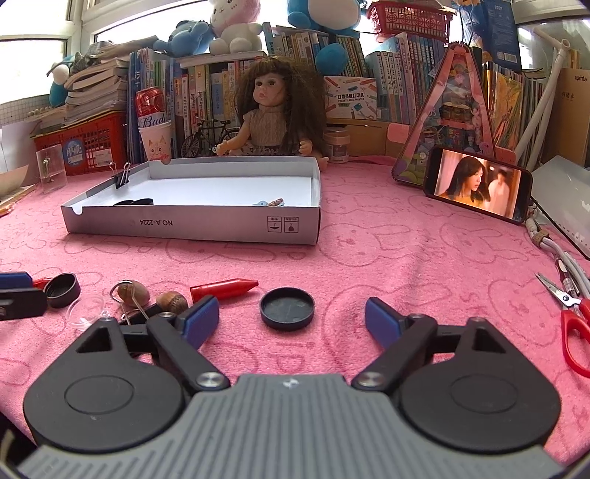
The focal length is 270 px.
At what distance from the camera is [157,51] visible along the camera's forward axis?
1.733ft

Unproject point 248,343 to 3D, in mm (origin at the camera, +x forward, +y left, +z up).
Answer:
(144, 24, -60)

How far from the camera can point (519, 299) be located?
16.0 centimetres

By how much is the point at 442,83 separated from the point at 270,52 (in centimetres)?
39.8

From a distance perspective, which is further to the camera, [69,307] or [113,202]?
[113,202]

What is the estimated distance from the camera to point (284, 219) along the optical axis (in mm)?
230

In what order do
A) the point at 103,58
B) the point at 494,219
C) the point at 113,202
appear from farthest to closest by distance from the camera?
the point at 103,58
the point at 113,202
the point at 494,219

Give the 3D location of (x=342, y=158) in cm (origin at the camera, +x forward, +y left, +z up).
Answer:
(53.7, -10.1, 15.5)

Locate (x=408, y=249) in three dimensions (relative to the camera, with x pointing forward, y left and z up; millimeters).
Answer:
(235, -106, -13)

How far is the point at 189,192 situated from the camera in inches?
14.62

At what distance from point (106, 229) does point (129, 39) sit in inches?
33.32

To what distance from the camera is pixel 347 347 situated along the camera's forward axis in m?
0.14

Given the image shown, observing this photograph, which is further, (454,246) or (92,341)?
(454,246)

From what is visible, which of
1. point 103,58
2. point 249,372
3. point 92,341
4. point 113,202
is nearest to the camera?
point 92,341

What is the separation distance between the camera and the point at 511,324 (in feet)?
0.46

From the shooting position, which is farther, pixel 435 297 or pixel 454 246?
pixel 454 246

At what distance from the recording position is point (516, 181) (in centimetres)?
28.5

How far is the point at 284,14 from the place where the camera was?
0.54 m

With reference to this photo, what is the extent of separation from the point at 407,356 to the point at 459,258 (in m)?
0.20

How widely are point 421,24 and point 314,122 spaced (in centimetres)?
40.6

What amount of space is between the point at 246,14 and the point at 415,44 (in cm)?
42.1

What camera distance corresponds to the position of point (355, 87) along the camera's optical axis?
0.53 m

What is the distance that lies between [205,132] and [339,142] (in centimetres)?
31.3
